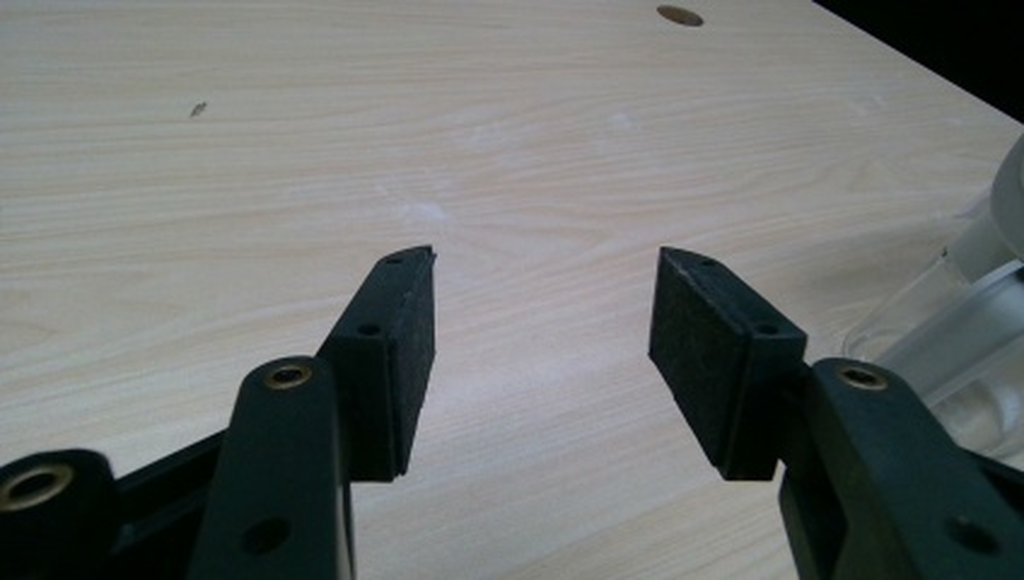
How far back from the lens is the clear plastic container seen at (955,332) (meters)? 0.170 metres, roughly.
